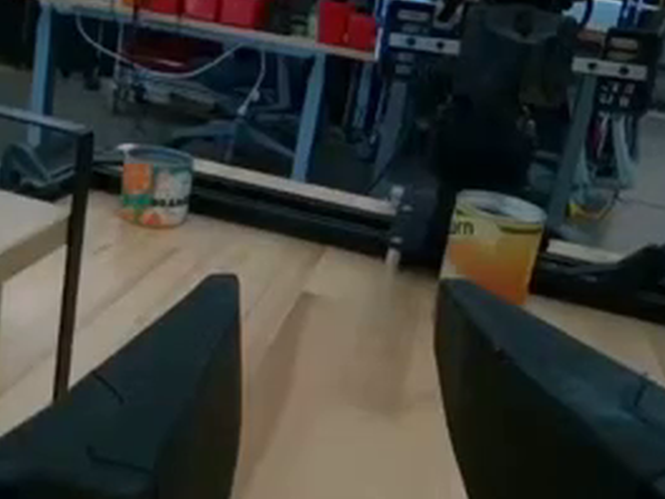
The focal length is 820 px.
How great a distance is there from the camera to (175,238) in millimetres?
698

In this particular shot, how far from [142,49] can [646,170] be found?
2.53 m

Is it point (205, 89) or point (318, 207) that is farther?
point (205, 89)

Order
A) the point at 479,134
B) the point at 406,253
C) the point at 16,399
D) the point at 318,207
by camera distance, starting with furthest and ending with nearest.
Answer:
the point at 318,207, the point at 406,253, the point at 479,134, the point at 16,399

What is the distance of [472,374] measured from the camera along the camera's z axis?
0.313 ft

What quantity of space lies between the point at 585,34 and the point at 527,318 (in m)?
0.50

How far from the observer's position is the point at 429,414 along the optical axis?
1.675ft

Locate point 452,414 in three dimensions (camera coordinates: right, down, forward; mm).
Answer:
(15, 20, 104)

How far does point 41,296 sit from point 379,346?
235 millimetres

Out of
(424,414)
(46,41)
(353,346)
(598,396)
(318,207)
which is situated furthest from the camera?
(46,41)

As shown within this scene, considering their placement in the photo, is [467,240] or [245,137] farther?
[245,137]

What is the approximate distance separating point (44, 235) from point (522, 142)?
19.17 inches

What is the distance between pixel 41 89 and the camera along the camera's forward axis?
12.300ft

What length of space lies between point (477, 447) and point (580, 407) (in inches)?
0.94

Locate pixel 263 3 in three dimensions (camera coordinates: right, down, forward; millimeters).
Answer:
(-287, -1012, 3281)

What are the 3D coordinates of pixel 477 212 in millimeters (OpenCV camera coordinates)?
(103, -27, 594)

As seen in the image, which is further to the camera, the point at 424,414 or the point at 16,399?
the point at 424,414

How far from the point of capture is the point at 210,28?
3.19 metres

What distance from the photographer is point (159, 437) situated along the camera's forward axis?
64mm

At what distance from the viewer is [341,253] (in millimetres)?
742

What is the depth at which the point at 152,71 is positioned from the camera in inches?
149.15

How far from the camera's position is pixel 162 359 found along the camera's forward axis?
0.258ft

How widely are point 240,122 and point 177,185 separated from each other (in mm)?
3176
